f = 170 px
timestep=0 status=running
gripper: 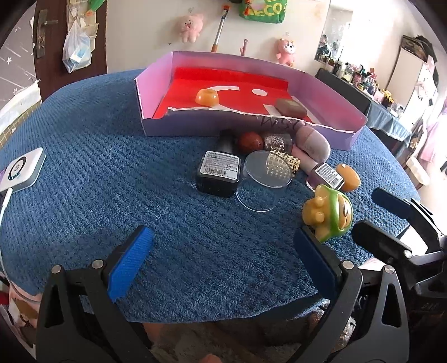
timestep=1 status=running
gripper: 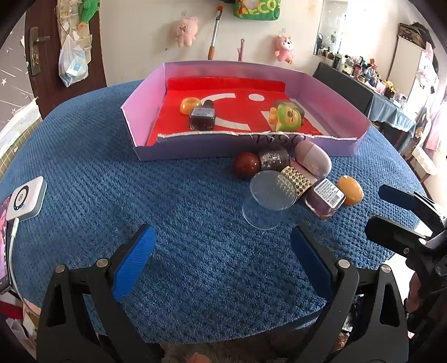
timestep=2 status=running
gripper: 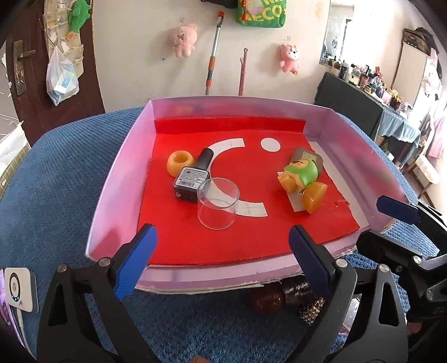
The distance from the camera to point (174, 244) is 148 mm.
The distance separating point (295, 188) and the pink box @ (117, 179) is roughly 182 mm.
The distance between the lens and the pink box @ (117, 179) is 126 mm.
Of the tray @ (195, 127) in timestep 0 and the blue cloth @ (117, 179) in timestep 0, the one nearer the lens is the blue cloth.
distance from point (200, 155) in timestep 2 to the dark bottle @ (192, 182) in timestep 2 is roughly 51 mm
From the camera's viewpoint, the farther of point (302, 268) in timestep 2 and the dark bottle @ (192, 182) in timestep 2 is the dark bottle @ (192, 182) in timestep 2.
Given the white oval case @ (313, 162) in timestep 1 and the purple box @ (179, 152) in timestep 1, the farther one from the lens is the purple box.
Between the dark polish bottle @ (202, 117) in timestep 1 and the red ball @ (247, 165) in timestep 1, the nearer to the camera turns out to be the red ball.
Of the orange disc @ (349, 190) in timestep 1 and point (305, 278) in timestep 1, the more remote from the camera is the orange disc @ (349, 190) in timestep 1.
